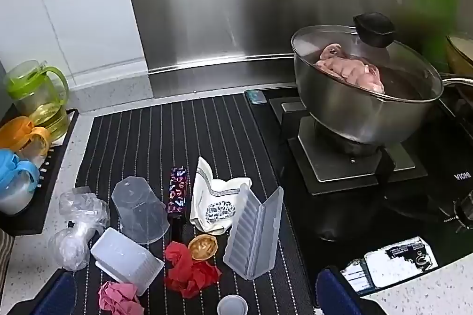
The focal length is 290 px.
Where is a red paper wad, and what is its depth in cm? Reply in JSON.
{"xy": [192, 269], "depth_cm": 29.6}
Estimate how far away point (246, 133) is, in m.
0.465
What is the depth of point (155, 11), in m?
0.437
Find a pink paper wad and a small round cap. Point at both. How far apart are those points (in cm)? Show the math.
Pink paper wad: at (122, 304), depth: about 27.3 cm
Small round cap: at (232, 309), depth: about 29.3 cm
Difference in the image plane: about 11.6 cm
Depth difference = 29.3 - 27.3 = 2.0 cm
Straight-line distance = sqrt(difference in the image plane^2 + depth difference^2) = sqrt(11.6^2 + 2.0^2) = 11.8 cm
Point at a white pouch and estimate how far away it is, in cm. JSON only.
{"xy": [216, 201], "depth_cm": 37.8}
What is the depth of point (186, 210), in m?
0.387
